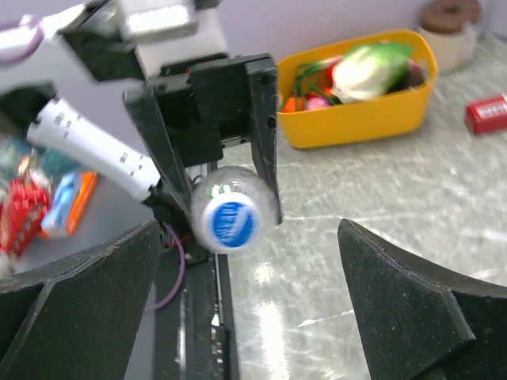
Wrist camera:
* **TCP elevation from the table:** 37.4 cm
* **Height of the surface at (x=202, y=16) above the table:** 42.1 cm
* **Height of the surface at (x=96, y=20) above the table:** 41.9 cm
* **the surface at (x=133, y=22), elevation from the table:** 44.3 cm
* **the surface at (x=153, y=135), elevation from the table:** 37.3 cm
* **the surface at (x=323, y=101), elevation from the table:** 10.0 cm
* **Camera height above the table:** 49.5 cm
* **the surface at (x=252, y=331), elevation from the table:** 0.0 cm
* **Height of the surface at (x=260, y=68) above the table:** 38.2 cm
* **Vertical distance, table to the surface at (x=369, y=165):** 0.0 cm
